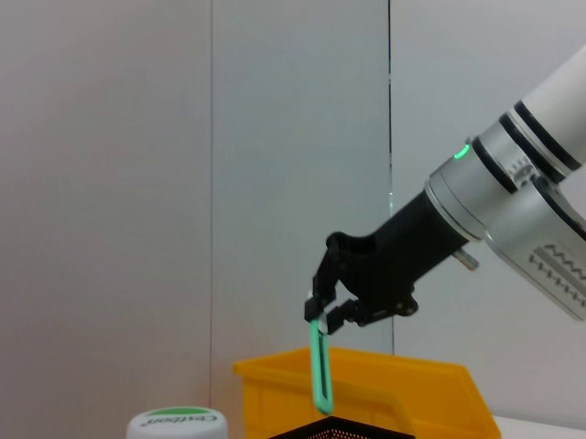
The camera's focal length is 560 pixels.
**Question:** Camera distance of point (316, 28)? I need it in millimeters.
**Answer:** Somewhere near 768 millimeters.

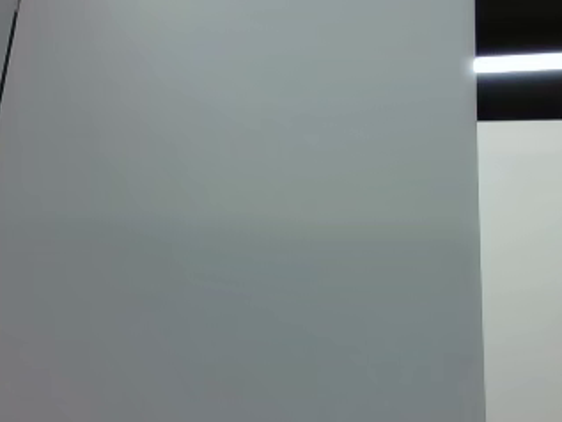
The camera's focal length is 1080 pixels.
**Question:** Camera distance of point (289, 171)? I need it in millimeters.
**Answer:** Somewhere near 851 millimeters.

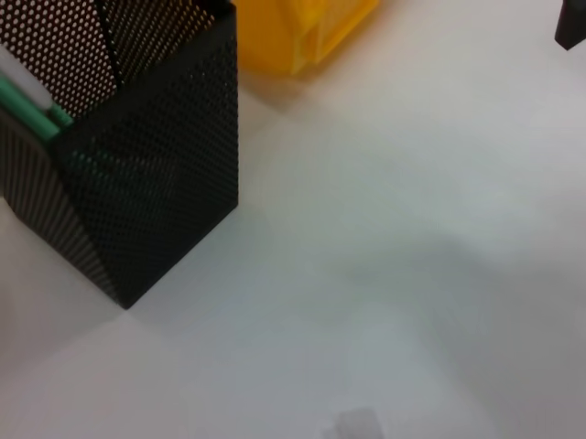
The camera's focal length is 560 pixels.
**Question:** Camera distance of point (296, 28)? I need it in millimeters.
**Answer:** Somewhere near 245 millimeters.

